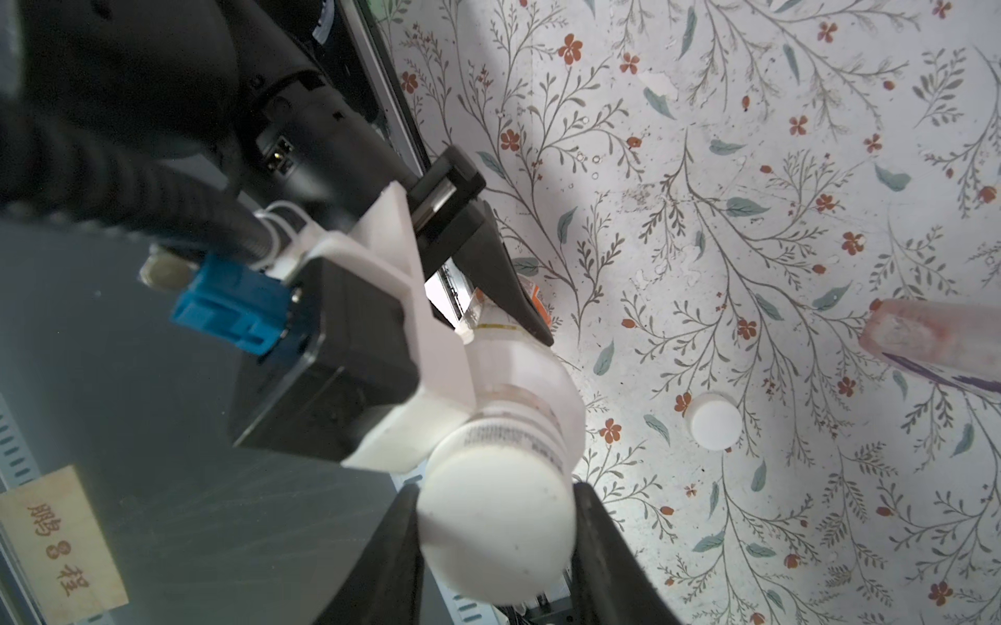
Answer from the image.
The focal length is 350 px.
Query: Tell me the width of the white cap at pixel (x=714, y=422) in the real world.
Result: About 4.0 cm, judging by the image.
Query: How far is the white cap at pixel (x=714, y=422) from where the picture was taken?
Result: Approximately 27.5 cm.
